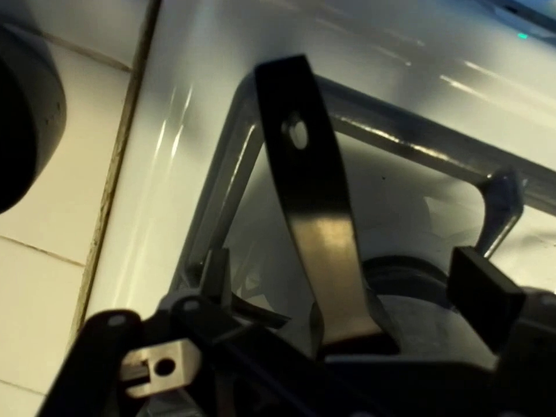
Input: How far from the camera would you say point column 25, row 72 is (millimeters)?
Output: 159mm.
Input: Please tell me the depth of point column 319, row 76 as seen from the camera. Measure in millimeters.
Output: 190mm.
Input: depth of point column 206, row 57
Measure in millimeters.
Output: 188mm.
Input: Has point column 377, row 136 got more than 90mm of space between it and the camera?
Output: Yes.
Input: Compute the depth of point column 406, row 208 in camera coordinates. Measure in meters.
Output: 0.243m.
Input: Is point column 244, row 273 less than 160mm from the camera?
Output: No.
